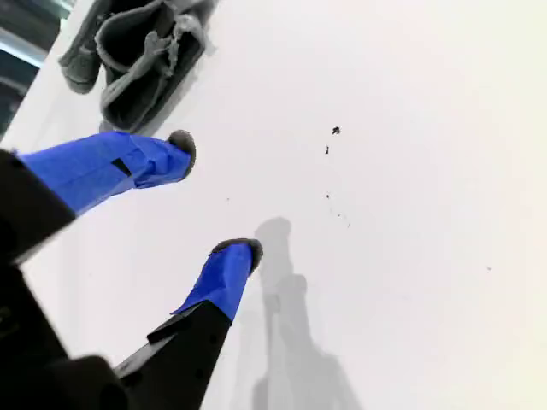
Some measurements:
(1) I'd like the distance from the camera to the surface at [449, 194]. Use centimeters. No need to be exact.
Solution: around 12 centimeters
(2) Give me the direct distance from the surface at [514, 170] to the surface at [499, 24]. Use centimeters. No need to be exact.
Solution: around 5 centimeters
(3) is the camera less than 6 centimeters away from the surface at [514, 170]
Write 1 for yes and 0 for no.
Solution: 0
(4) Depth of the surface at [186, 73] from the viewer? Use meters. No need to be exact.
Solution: around 0.26 meters
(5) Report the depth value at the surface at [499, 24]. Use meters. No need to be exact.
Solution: around 0.13 meters
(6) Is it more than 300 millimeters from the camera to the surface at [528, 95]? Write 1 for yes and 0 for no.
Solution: 0
